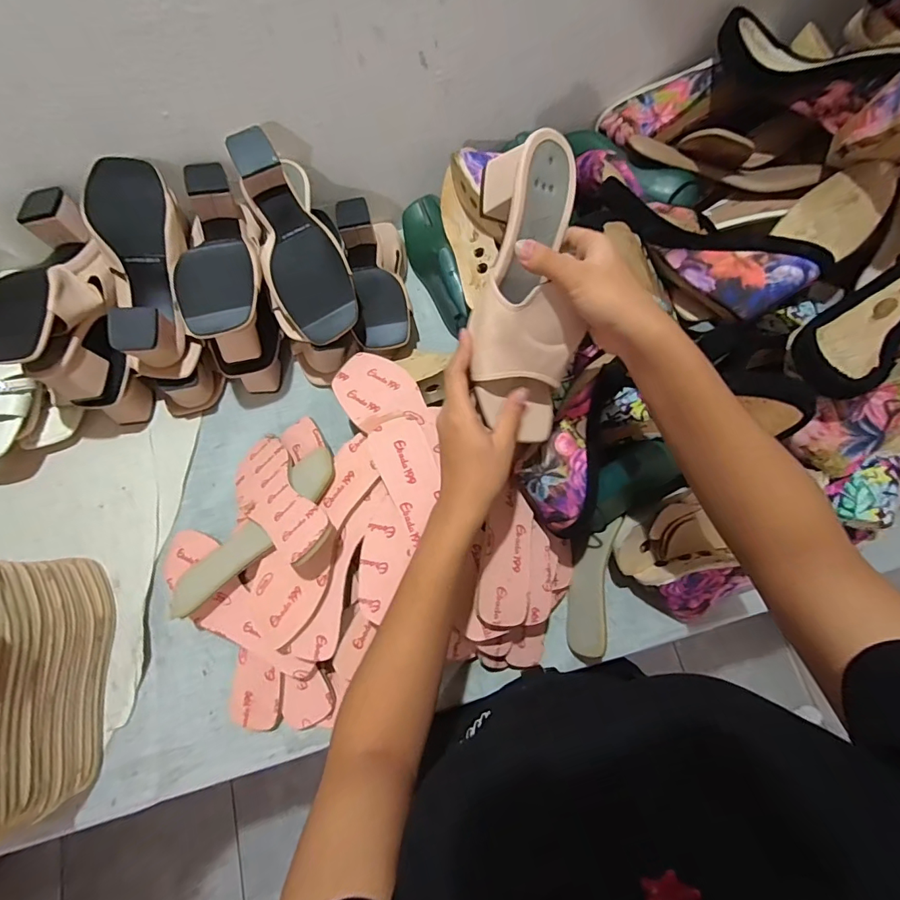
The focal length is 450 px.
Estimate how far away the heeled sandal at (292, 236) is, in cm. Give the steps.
Edge pixels: (249, 126), (335, 343)
Real size ≈ 28.4 cm
Apparent size = √((335 - 249)² + (343 - 126)²) = 233 px
Distance = focal length × real size / apparent size = 450 × 28.4 / 233 = 54.8 cm
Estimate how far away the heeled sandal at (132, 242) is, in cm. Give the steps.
Edge pixels: (117, 156), (164, 368)
Real size ≈ 25.3 cm
Apparent size = √((164 - 117)² + (368 - 156)²) = 217 px
Distance = focal length × real size / apparent size = 450 × 25.3 / 217 = 52.5 cm
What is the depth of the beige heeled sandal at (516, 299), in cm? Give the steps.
Edge pixels: (518, 146), (534, 444)
Real size ≈ 24.0 cm
Apparent size = √((534 - 518)² + (444 - 146)²) = 298 px
Distance = focal length × real size / apparent size = 450 × 24.0 / 298 = 36.2 cm
